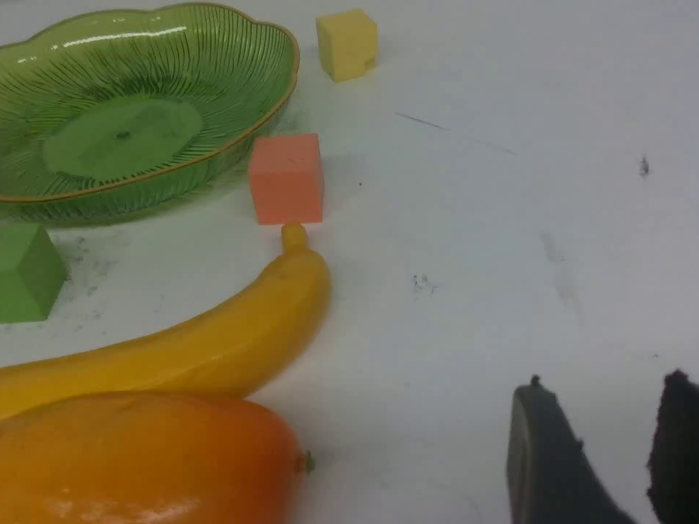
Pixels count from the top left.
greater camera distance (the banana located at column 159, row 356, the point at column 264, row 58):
The point at column 264, row 58.
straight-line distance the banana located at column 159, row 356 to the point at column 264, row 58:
10.6 in.
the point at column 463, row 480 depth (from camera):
9.6 in.
